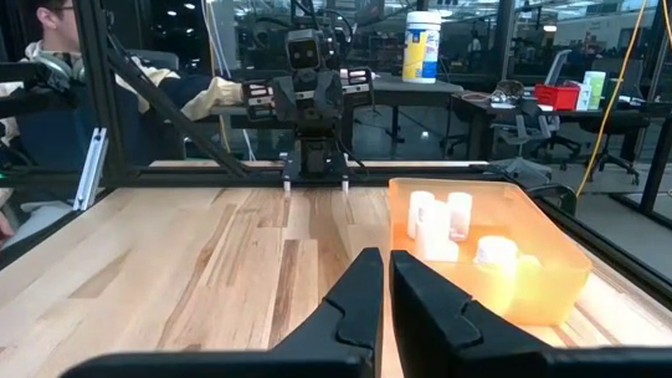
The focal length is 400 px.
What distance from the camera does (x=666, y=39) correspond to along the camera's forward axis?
127.83 inches

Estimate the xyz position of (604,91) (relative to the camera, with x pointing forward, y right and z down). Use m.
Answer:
(2.474, 1.701, -0.619)

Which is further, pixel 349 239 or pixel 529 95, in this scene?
pixel 529 95

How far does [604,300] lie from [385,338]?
0.818ft

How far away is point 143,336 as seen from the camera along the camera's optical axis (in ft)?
1.19

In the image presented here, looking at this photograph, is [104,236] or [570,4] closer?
[104,236]

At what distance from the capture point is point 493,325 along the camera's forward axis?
64mm

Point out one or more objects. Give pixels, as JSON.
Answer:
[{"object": "seated person", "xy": [62, 23]}]

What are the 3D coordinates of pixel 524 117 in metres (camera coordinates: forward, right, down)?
(2.663, 1.274, -0.481)

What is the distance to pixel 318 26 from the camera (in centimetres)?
62.0

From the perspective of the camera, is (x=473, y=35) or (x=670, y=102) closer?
(x=670, y=102)

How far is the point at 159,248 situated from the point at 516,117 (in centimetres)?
259.1

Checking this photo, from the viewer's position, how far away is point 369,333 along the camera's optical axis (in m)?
0.06

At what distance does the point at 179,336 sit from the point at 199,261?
0.464ft

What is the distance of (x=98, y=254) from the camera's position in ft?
1.67

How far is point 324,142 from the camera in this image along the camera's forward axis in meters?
0.76

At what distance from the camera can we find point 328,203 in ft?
2.26

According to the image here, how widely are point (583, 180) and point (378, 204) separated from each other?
10.111 feet
